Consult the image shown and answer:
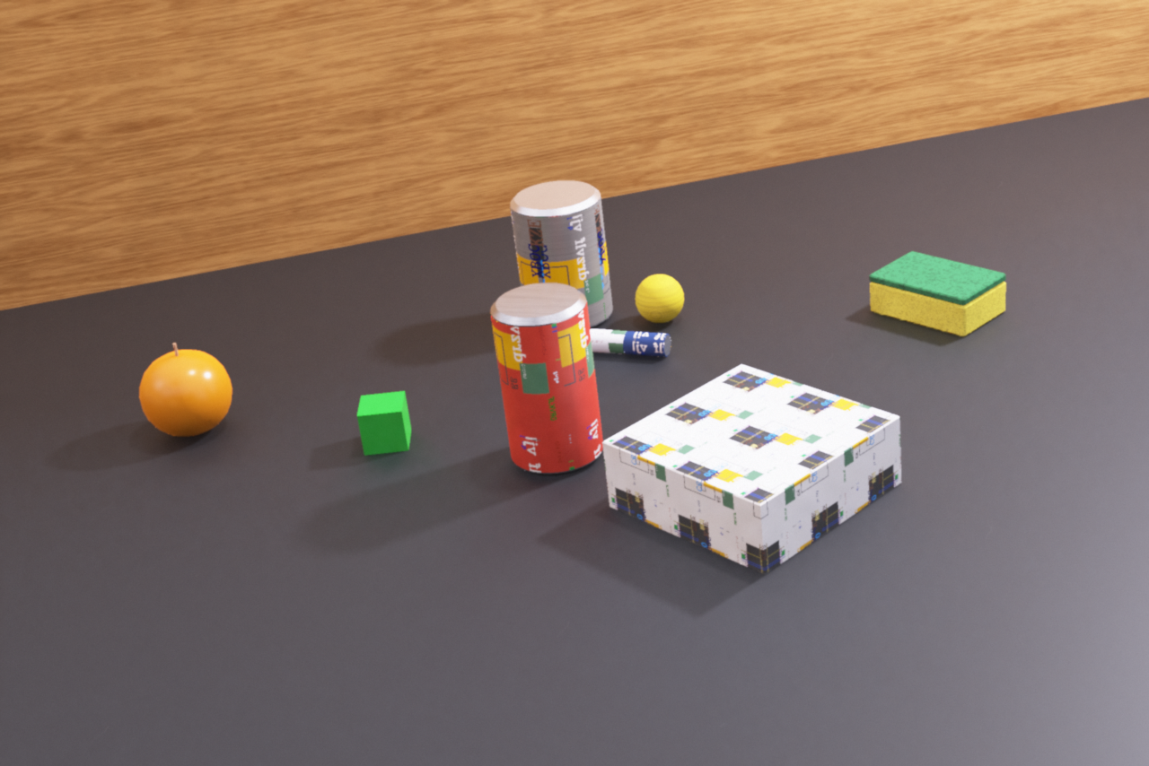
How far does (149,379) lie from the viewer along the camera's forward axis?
1270 mm

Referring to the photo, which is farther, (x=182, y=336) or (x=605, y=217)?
(x=605, y=217)

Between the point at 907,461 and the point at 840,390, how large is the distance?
0.385 ft

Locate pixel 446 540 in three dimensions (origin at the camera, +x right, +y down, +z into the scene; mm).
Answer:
(-85, 104, 1119)

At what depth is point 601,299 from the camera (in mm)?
1388

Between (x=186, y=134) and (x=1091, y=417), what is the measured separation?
0.864 m

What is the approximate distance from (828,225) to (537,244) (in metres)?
0.322

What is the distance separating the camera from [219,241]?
1624 mm

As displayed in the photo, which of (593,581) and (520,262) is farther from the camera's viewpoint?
(520,262)

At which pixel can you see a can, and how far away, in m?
[548,378], 1.143 m

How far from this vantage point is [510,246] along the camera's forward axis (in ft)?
5.188

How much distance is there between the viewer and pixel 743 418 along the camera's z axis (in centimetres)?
111.9

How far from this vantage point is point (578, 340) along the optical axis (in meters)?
1.143

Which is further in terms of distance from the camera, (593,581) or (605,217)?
(605,217)

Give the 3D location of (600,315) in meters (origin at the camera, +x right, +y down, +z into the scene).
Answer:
(0.022, -0.056, 1.391)

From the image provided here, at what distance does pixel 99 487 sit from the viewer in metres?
1.239

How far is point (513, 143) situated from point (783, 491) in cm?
71.5

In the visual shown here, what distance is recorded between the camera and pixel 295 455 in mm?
1251
